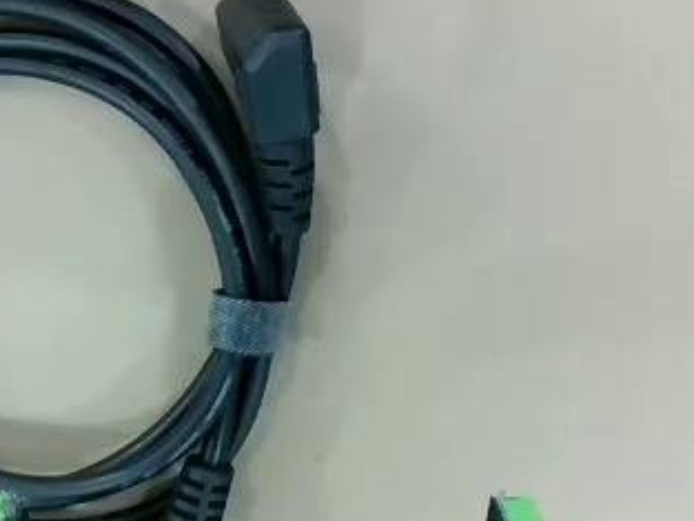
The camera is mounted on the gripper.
### Tell me the distance from the viewpoint to pixel (182,83). (in inches) Return JSON.
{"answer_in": 7.3}

### How far does the camera sit from pixel (499,240) in inches? Return JSON.
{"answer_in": 8.2}

### So is pixel (180,466) further from the camera than 6 in, would you say? Return JSON.
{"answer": true}

### What is the depth value of pixel (482,247) in inches? Return JSON.
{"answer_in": 8.1}

### Estimate how far from the lens pixel (140,315) is. (in inches) Return JSON.
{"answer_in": 8.0}

### distance camera pixel (488,440)
(in inches) Return JSON.
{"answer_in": 8.4}

### What's the distance to pixel (635,513) from the camera position in inches? Return JSON.
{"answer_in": 8.6}

